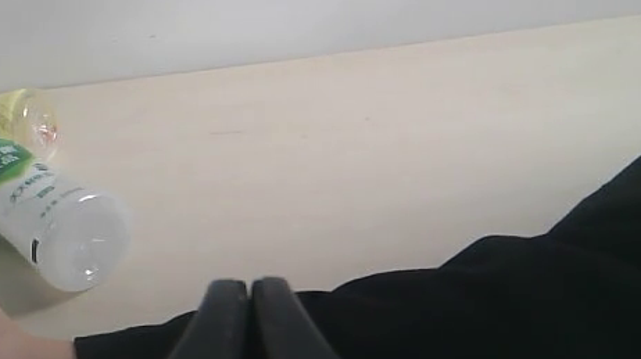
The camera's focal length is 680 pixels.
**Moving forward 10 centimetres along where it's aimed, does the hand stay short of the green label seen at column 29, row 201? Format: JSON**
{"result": true}

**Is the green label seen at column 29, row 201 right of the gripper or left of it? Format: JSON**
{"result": "left"}

